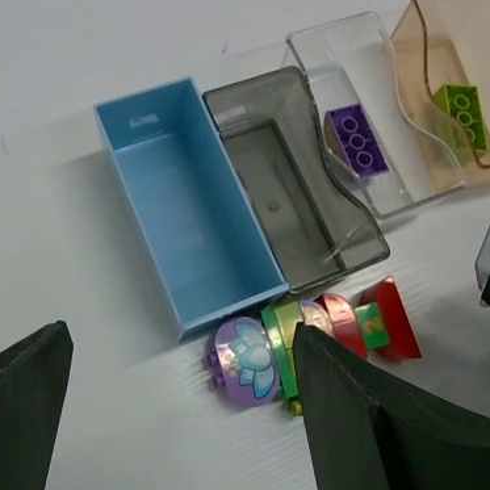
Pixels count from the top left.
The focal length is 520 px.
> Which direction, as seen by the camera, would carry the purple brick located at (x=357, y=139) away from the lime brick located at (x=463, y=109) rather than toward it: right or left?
left
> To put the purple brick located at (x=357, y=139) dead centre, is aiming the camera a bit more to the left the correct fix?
no
